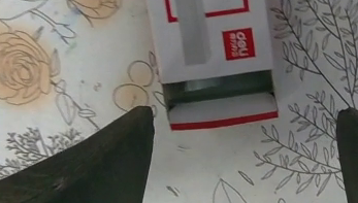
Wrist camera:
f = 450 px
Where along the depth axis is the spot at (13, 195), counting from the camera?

Around 8 cm.

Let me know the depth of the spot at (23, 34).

Around 16 cm.

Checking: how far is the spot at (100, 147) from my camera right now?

Around 11 cm.

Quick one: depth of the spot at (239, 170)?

Around 17 cm.

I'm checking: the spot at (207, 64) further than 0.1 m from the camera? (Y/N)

Y.

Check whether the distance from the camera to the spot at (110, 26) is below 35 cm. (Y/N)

Y.

